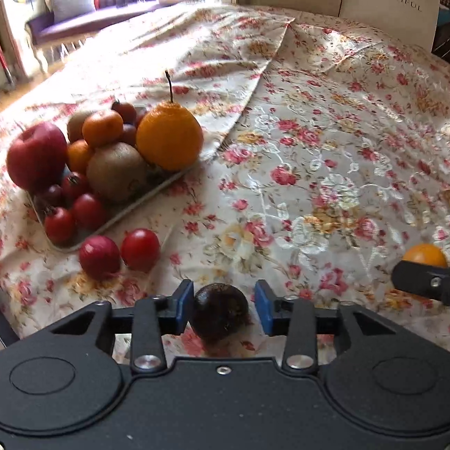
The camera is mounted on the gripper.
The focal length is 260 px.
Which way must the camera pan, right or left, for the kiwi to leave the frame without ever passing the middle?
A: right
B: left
A: right

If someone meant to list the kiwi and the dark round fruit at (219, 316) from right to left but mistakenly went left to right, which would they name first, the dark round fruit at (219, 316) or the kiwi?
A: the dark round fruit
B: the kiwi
B: the kiwi

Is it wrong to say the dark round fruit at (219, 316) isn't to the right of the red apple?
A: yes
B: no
A: yes

